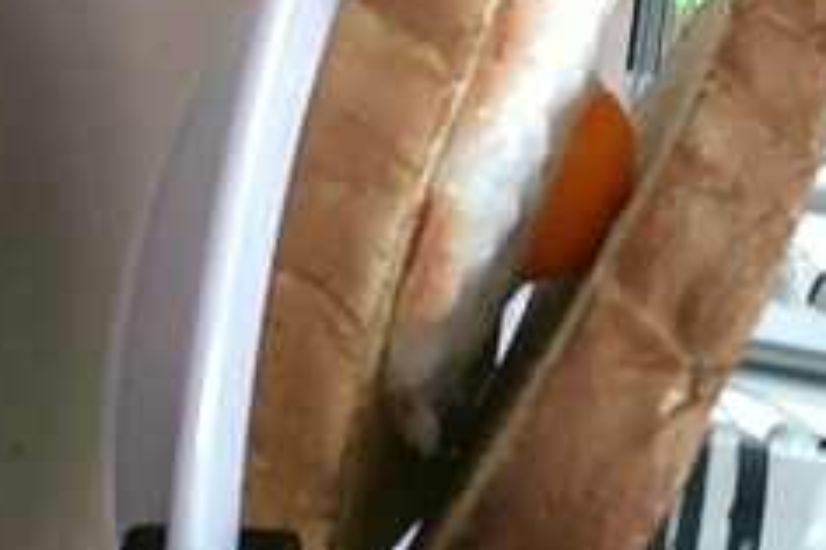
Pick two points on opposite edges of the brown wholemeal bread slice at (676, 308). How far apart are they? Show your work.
True span ≈ 2.1 cm
Opposite edges: (595, 267), (744, 344)
Span in the image = √((744 - 595)² + (344 - 267)²) = 168 px
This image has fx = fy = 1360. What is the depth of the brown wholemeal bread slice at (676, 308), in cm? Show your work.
Distance = focal length × true span / span in the image = 1360 × 2.1 / 168 = 17.0 cm
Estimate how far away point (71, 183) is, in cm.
28.6
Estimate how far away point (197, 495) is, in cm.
13.6
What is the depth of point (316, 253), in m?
0.170
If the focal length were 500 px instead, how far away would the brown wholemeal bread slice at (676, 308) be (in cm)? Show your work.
Distance = focal length × true span / span in the image = 500 × 2.1 / 168 = 6.2 cm
